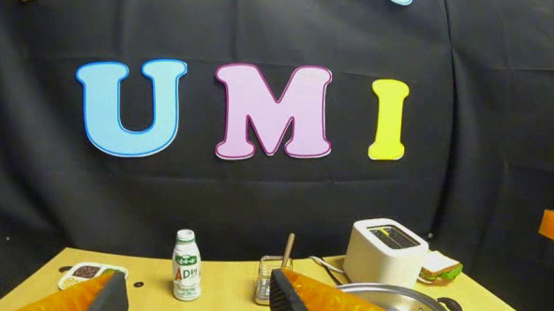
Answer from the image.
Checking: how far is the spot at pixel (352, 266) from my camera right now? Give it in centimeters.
The z-distance from the camera to the spot at pixel (352, 266) is 71.9 cm.
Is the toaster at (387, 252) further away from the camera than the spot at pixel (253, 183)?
nope
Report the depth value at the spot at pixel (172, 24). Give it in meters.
In this image, the depth of the spot at pixel (172, 24) is roughly 0.778 m.
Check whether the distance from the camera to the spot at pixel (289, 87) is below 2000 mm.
yep
